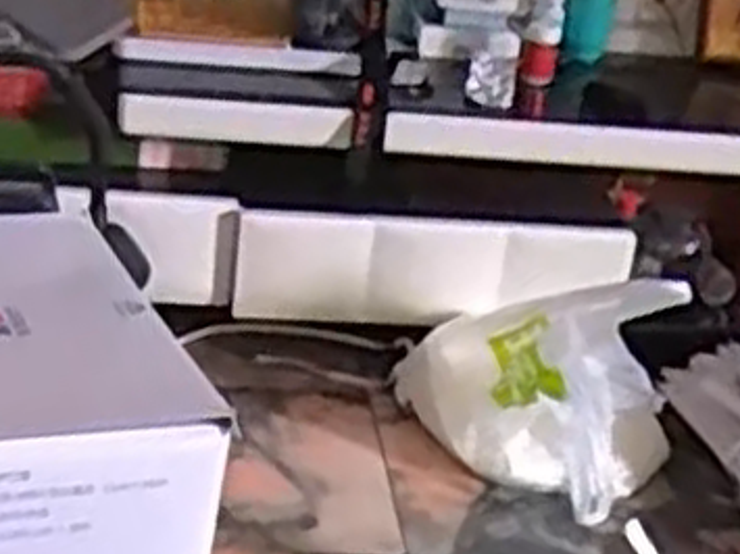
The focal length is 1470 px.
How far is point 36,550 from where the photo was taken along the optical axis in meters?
0.681

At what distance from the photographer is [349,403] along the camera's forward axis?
2.050 m

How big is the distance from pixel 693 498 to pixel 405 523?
382 millimetres

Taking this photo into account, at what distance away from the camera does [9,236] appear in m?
0.841

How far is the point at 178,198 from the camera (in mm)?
2005

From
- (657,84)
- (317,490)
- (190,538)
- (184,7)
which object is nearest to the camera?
(190,538)

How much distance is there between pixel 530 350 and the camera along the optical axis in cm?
187.4

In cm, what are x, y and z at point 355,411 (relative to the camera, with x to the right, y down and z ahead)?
(-2.0, 18.5, 201.9)

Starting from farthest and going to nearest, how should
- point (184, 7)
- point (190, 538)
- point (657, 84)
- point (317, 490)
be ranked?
1. point (657, 84)
2. point (184, 7)
3. point (317, 490)
4. point (190, 538)

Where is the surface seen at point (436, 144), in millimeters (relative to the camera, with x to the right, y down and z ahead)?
(91, -181, 2025)

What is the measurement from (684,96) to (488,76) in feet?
1.228

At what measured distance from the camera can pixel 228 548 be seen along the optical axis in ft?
5.463

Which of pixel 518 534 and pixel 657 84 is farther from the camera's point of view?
pixel 657 84

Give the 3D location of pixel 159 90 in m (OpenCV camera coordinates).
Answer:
(-0.283, -0.251, 1.960)

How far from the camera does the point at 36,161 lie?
1.939 m

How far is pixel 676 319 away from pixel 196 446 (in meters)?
1.496

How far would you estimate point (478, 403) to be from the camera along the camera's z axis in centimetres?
191.4

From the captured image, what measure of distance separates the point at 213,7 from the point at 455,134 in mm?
382

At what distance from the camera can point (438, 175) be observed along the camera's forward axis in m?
2.036

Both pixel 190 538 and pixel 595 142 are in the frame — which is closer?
pixel 190 538

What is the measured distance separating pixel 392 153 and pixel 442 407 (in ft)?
1.175

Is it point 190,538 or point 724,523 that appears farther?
point 724,523

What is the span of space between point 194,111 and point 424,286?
0.403 meters
